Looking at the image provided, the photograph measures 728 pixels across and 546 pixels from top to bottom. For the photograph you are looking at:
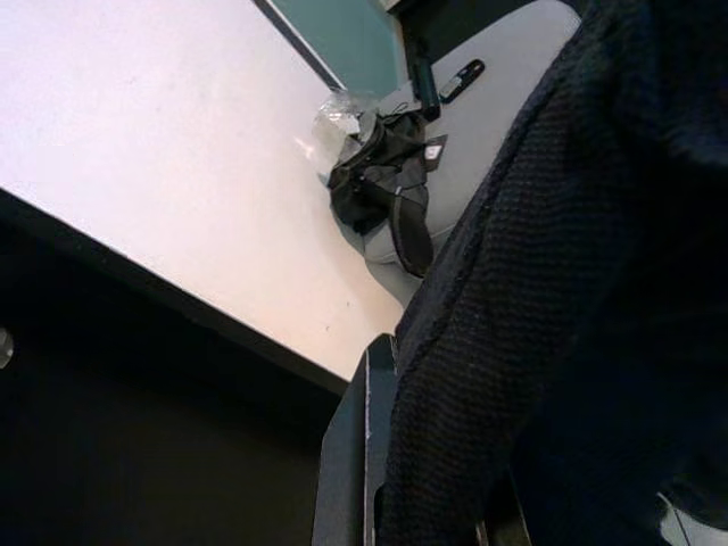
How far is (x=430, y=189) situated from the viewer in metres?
0.949

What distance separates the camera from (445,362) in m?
0.062

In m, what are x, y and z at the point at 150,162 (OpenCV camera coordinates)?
(-0.306, -0.156, 0.653)

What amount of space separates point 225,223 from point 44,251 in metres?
0.268

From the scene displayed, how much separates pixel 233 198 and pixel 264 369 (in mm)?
283

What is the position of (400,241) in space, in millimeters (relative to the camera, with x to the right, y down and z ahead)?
(67, -61, 928)

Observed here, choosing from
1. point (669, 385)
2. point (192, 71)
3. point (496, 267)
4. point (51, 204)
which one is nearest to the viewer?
point (496, 267)

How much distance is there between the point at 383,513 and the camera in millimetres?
62

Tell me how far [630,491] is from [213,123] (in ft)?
2.723

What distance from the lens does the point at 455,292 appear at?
2.54 inches

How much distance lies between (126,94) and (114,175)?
0.151 metres

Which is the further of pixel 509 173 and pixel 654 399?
pixel 654 399

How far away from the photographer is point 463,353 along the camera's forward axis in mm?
60

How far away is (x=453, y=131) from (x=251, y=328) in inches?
24.35

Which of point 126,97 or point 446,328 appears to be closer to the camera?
point 446,328

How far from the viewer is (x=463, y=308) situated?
62 millimetres

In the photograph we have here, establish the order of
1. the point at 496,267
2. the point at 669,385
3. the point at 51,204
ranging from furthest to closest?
1. the point at 51,204
2. the point at 669,385
3. the point at 496,267

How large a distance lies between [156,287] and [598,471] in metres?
0.565

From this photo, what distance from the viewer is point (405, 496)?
2.39 inches

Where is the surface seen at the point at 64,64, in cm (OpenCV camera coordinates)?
(-39.2, -26.9, 59.8)

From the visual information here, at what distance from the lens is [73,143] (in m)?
0.564

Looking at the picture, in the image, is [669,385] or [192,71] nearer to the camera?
[669,385]

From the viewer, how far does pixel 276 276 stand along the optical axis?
77.5 cm
